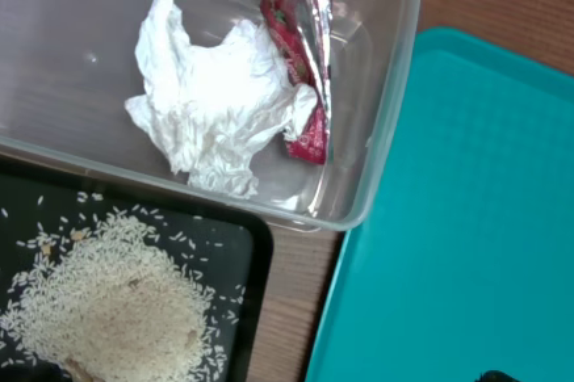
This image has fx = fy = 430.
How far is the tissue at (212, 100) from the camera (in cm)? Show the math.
Actual size ≈ 12.5 cm
Opposite edges: (145, 83), (305, 125)
Size in the image = sqrt((305 - 145)^2 + (125 - 83)^2) = 165 px
Depth = focal length * actual size / size in the image = 430 * 12.5 / 165 = 32.6 cm
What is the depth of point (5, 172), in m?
0.329
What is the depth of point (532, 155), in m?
0.407
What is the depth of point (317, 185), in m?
0.368
